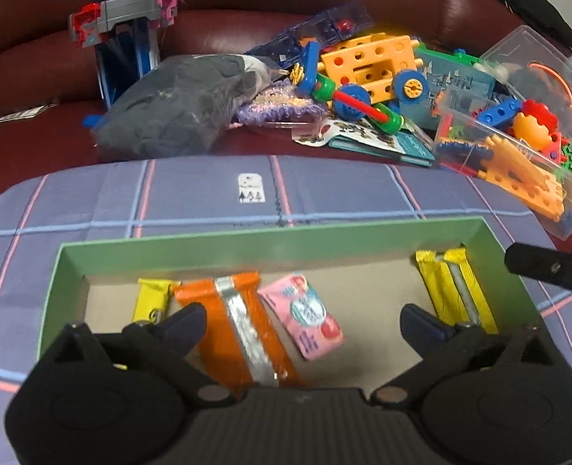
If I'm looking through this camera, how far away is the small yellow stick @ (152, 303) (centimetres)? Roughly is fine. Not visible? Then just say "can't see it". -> Estimated at 20 centimeters.
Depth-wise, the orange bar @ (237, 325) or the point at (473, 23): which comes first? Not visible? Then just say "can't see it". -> The orange bar @ (237, 325) is nearer the lens.
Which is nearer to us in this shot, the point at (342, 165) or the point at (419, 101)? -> Pretty sure it's the point at (342, 165).
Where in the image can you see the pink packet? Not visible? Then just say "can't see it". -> (303, 321)
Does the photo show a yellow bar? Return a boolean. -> true
